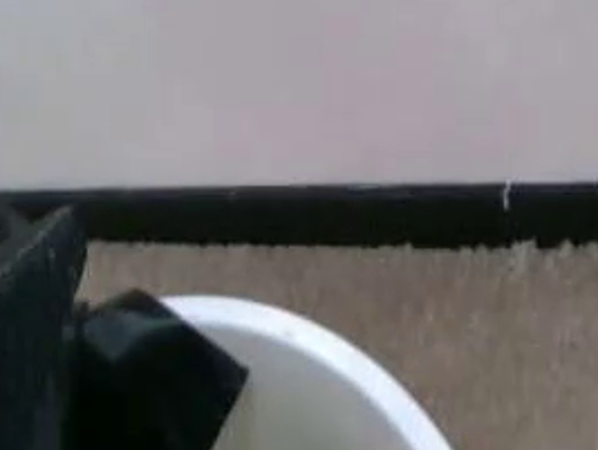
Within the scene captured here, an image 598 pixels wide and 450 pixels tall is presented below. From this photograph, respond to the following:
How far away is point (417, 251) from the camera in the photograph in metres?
0.649

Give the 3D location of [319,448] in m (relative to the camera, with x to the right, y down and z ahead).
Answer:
(0.008, 0.069, 0.302)

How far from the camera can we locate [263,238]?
2.237 feet

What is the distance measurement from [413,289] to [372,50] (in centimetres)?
16.9

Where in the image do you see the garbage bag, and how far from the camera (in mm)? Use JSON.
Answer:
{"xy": [146, 392], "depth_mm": 290}

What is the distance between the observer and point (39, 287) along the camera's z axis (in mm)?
105

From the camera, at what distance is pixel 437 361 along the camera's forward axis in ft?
1.929

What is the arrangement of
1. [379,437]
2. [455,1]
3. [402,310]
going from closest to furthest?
[379,437] → [455,1] → [402,310]

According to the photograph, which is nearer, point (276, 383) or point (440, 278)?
point (276, 383)

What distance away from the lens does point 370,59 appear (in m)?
0.549

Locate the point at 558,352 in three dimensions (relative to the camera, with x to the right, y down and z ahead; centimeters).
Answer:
(20.4, 7.5, 57.0)

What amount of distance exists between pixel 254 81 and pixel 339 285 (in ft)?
0.519

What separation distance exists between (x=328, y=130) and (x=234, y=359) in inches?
12.76

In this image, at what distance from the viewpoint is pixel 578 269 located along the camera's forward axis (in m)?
0.605

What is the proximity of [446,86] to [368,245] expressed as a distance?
15.2 centimetres

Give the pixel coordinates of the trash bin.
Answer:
(370,368)

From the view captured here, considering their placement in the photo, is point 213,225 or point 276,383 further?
point 213,225

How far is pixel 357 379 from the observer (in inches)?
10.47

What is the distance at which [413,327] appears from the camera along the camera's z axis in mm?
609
